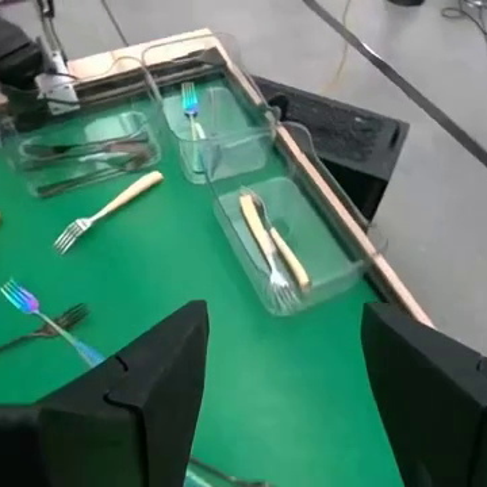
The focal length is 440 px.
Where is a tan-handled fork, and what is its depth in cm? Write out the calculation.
Location: (148, 181)
Edges: (54, 247), (157, 171)
Apparent size = √((157 - 54)² + (247 - 171)²) = 128 px
Real size ≈ 20.1 cm
Distance = focal length × real size / apparent size = 440 × 20.1 / 128 = 69.1 cm
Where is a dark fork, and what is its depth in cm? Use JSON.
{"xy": [72, 317], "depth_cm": 58.8}
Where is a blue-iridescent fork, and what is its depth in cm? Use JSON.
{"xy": [18, 296], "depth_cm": 60.2}
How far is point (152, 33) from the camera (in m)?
2.45
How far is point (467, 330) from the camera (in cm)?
148.0
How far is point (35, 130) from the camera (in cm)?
77.7
